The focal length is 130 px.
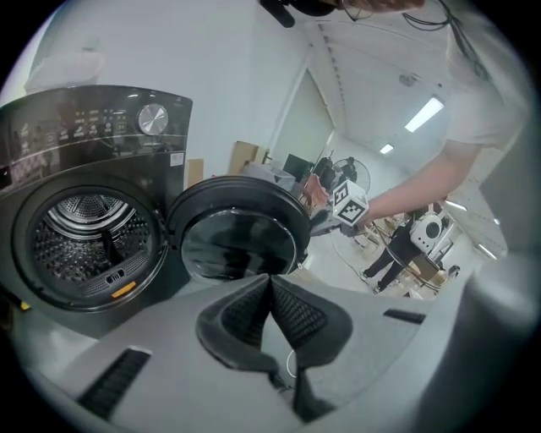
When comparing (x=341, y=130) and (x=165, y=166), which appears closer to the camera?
(x=165, y=166)

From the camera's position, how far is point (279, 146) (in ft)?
7.382

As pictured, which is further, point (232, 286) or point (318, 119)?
point (318, 119)

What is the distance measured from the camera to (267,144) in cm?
173.7

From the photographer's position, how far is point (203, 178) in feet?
3.913

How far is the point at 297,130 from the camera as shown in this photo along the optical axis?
2.406 meters

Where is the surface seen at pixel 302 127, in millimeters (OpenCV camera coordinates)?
(699, -1906, 2464)

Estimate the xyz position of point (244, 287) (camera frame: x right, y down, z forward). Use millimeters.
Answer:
(-18, 52, 81)

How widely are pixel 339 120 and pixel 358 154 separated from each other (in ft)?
5.813

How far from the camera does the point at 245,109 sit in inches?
44.15

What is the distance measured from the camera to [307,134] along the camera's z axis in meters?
2.821

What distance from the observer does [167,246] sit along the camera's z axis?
1.269 feet

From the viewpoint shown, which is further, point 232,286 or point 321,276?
point 321,276

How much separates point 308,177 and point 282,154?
2.363 feet

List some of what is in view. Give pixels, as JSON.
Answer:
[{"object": "black front-loading washing machine", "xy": [84, 144]}]

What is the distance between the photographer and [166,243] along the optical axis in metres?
0.371

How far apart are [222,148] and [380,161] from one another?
233.35 inches

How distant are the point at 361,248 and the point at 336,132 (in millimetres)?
4692
